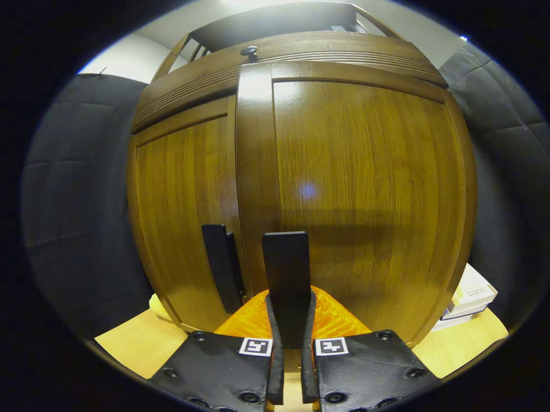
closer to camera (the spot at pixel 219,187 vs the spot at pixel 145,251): the spot at pixel 219,187
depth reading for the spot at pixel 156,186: 0.255 m
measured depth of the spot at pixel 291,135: 0.170 m
